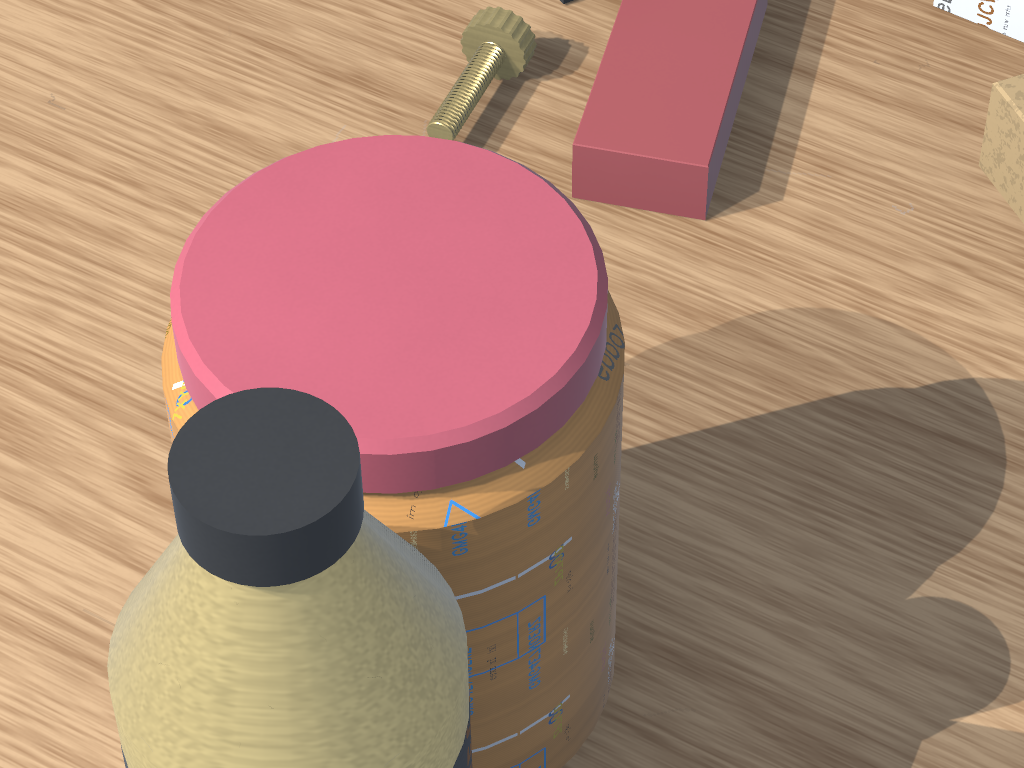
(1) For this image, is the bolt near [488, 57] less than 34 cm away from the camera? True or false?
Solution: false
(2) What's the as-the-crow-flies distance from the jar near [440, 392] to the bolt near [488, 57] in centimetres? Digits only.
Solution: 24.4
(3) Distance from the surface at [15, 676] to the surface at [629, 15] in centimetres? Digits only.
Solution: 24.5
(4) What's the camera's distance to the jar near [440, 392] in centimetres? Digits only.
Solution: 48.0
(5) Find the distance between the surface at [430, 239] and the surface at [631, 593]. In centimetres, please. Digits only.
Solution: 13.3
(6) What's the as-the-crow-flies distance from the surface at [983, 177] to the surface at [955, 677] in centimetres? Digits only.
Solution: 16.0
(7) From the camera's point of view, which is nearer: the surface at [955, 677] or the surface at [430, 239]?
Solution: surface at [430, 239]
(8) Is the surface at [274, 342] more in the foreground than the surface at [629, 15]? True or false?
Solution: true
